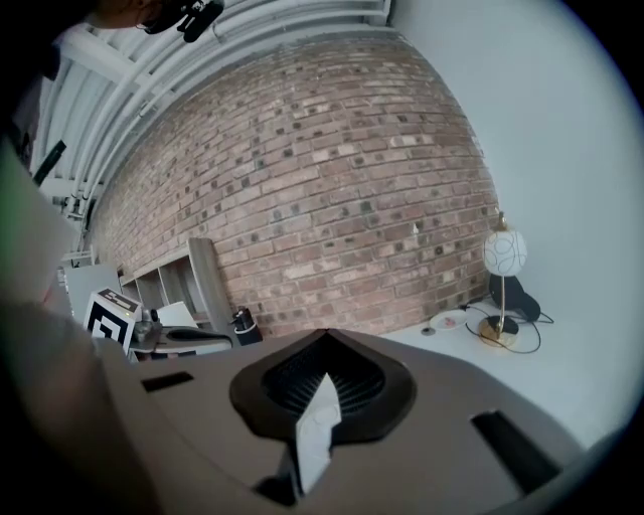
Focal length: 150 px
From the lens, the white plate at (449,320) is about 498 millimetres away.
